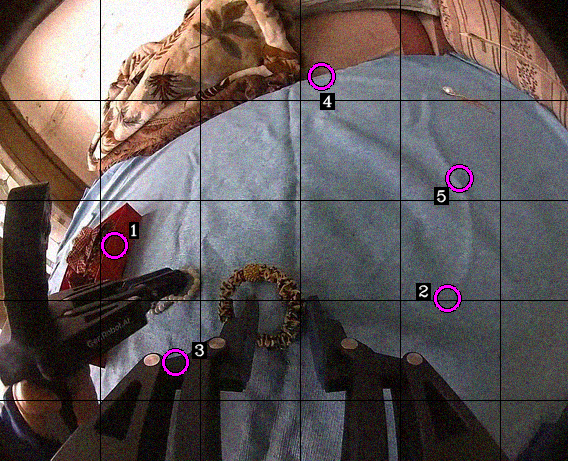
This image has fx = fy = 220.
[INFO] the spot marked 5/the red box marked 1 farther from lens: the red box marked 1
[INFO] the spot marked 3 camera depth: 6.8 centimeters
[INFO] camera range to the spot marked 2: 9.1 centimeters
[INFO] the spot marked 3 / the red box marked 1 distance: 24.8 centimeters
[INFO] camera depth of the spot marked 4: 33.5 centimeters
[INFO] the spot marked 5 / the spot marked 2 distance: 9.8 centimeters
